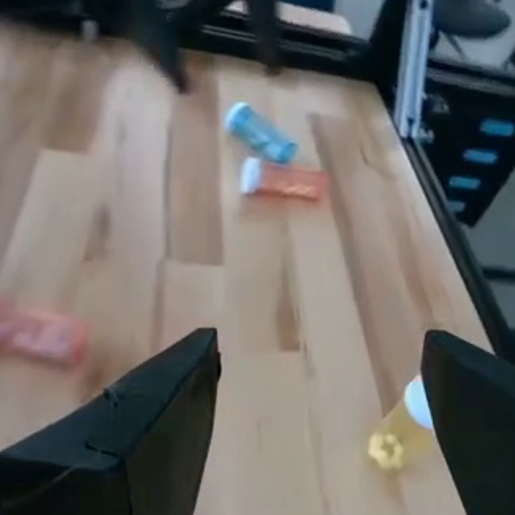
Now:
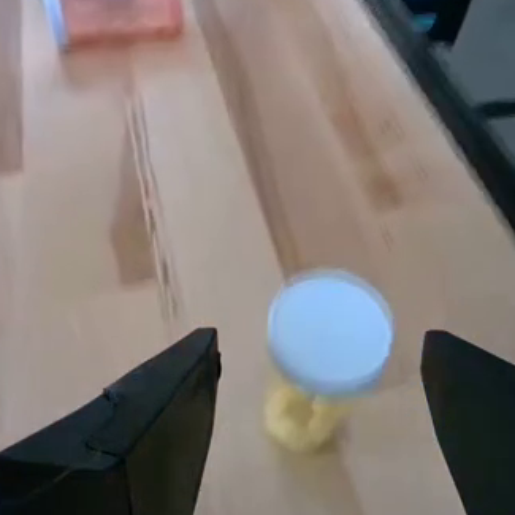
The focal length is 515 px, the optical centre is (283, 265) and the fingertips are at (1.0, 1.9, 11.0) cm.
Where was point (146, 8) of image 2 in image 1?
[298, 180]
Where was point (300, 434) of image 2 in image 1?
[388, 462]
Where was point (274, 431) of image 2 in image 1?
[375, 456]
